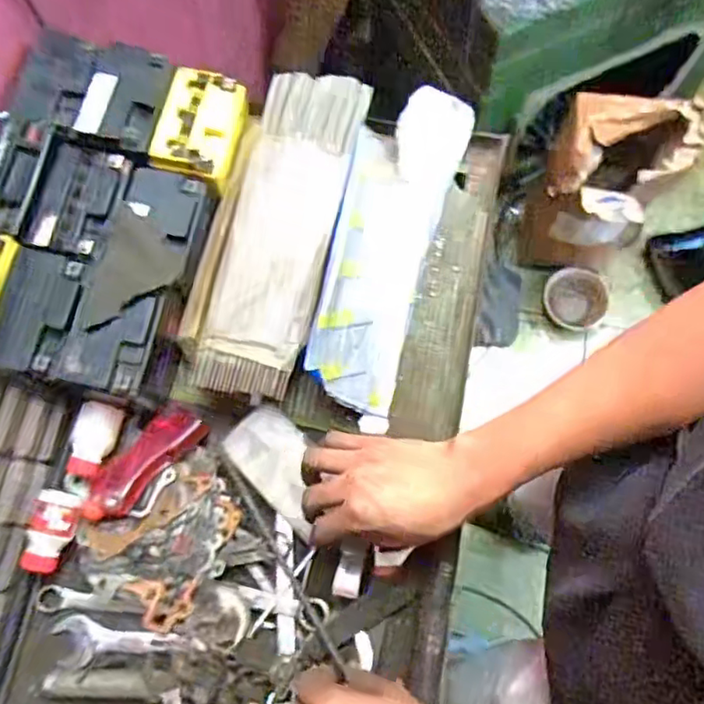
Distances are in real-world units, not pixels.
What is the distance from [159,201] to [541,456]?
1.345 feet

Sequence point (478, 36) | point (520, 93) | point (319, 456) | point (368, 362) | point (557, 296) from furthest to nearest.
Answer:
point (557, 296)
point (520, 93)
point (478, 36)
point (368, 362)
point (319, 456)

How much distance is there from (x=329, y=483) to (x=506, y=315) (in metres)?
0.98

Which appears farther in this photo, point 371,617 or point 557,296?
point 557,296

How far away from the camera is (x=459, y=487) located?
1.443 ft

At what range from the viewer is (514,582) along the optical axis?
119.0 centimetres

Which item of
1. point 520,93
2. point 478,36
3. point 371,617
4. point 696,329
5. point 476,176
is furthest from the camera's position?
point 520,93

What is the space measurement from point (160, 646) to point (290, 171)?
447mm

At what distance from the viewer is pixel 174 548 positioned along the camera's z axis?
0.53m

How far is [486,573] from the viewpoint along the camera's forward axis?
1.21m

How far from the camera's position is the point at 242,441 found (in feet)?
1.81

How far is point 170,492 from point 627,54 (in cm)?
110.0

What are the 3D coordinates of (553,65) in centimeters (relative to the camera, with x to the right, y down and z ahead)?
(35.5, -50.4, 107.4)

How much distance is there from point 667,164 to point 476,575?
828 millimetres

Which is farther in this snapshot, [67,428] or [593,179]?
[593,179]

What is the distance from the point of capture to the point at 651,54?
1155 mm

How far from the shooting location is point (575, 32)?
1.03m

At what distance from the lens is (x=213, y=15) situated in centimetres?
106.7

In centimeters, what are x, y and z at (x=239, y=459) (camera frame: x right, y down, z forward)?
(-10.1, 9.7, 54.8)

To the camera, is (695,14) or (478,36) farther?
(695,14)

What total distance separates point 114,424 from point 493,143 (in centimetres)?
48.6

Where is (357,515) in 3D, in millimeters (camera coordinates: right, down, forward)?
(4, 119, 441)

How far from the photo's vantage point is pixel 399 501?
0.44 meters
